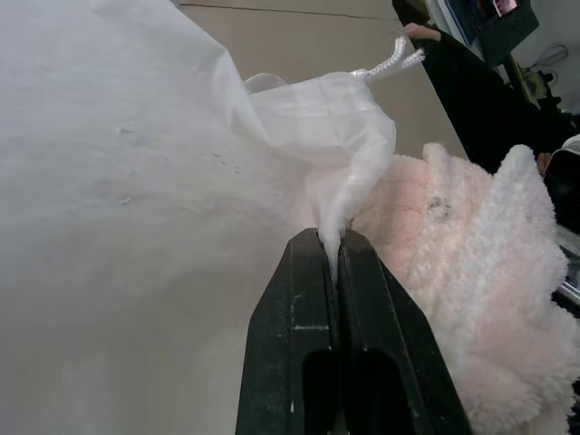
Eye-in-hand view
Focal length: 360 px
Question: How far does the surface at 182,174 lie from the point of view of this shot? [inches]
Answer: 4.3in

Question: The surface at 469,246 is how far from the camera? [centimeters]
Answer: 8.8cm

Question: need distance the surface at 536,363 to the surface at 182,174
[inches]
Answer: 4.0in

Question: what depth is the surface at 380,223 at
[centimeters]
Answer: 10.0cm

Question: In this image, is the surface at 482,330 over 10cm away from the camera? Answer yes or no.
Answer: No

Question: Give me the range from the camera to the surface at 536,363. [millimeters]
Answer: 71mm

